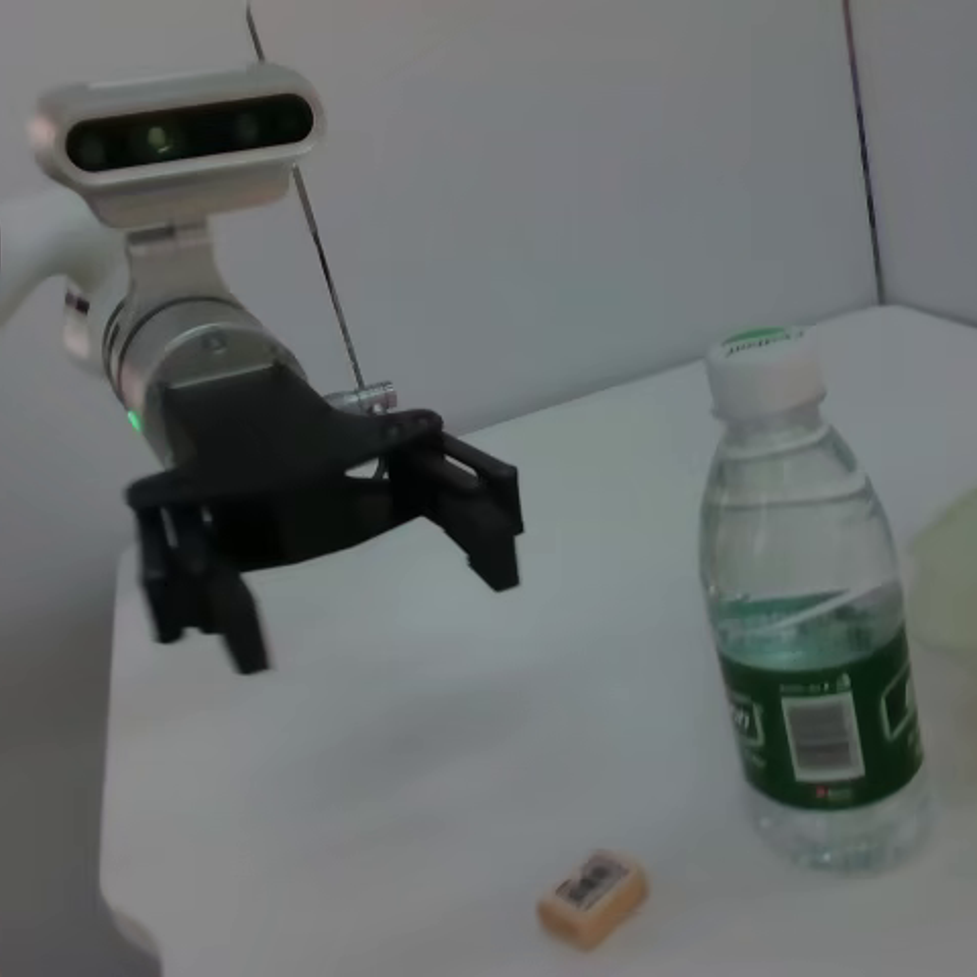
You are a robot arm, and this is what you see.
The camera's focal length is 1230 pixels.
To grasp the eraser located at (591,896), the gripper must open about 2.2 cm.
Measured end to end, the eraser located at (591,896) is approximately 3.5 cm.
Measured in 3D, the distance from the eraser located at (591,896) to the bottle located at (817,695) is 10.1 cm.
